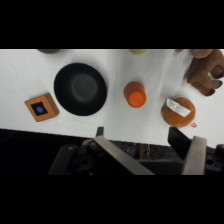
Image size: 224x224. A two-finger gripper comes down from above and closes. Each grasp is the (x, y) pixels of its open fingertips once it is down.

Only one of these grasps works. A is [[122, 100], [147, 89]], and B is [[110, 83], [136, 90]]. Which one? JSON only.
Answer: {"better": "A", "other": "finger_hits_object"}

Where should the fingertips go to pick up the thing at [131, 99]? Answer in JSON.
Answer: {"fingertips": [[123, 99], [146, 89]]}

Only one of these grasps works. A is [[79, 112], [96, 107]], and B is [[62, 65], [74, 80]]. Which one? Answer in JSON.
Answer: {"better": "B", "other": "too_narrow"}

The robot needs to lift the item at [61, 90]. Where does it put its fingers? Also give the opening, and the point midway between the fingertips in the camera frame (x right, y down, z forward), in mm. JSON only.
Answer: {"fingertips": [[55, 67], [73, 89]], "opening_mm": 85, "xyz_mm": [-160, -117, 406]}

